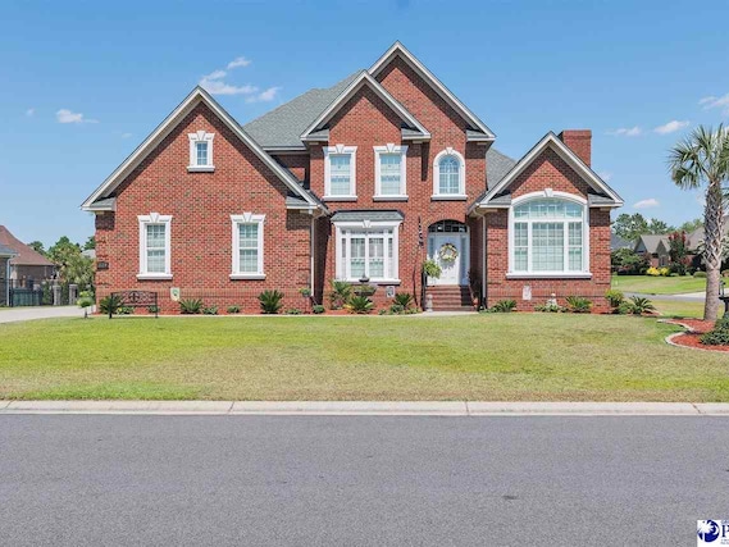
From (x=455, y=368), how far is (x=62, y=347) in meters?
8.79

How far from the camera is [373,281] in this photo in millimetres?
27499

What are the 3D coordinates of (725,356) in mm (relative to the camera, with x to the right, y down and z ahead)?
(7360, 1695, 13981)

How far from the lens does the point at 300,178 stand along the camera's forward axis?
2956 centimetres

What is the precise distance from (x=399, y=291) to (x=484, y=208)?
4.77 meters

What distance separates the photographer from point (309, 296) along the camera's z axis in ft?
84.8

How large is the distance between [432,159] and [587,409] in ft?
67.6

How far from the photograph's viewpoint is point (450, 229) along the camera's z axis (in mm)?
29561

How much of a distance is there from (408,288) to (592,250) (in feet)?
24.0

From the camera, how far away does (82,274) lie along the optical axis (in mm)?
54637

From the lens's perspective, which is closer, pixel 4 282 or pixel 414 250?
pixel 414 250

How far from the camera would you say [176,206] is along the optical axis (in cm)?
2586

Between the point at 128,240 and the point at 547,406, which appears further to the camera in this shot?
the point at 128,240

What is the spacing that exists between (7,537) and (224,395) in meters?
5.13

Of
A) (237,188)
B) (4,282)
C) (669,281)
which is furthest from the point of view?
(669,281)

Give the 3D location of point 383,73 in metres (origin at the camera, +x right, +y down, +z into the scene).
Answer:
(0.82, -8.57, 29.48)

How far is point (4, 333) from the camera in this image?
60.9 feet

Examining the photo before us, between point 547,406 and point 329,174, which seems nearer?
point 547,406

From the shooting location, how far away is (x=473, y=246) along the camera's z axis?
96.6 ft

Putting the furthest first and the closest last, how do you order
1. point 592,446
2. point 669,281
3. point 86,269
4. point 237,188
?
1. point 669,281
2. point 86,269
3. point 237,188
4. point 592,446

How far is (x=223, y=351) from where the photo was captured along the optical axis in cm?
1469

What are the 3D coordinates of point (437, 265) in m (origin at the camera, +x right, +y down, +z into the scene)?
(3.04, -0.32, 28.60)

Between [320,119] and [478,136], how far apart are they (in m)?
6.57
